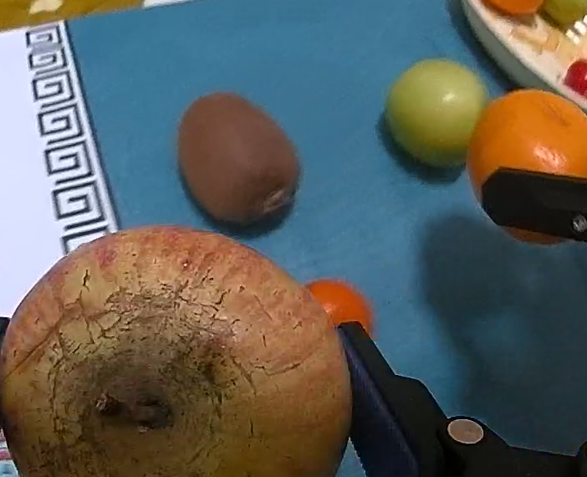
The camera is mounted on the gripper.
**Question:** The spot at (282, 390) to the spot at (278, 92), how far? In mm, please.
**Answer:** About 217 mm

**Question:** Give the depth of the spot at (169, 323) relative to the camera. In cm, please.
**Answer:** About 8.4 cm

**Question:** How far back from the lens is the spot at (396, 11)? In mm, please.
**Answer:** About 337 mm

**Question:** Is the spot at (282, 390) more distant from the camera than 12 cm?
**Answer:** No

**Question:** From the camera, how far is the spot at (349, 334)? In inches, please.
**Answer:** About 4.5 in

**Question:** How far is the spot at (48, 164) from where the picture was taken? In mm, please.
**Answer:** About 225 mm

